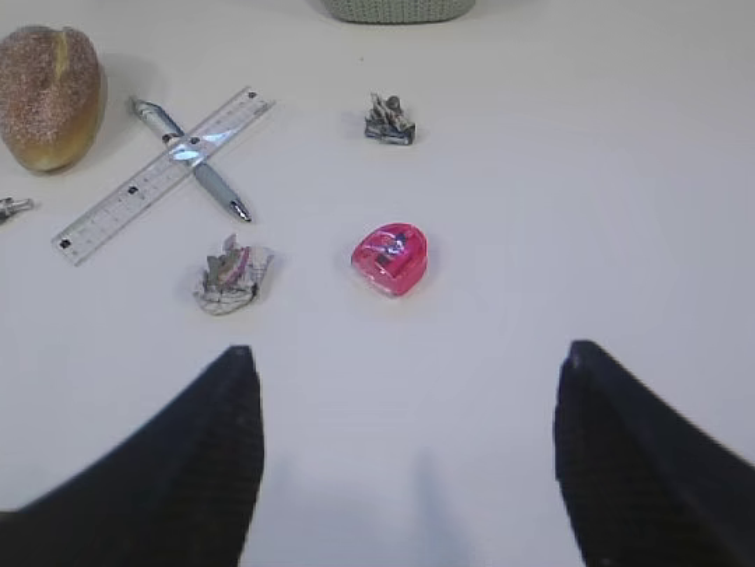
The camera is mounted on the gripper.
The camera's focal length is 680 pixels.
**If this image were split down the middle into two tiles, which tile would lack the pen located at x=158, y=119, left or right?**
Right.

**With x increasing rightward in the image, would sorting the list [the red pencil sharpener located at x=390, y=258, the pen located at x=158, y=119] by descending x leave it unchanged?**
Yes.

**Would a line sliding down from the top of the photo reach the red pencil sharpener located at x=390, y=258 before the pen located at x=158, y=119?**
No.

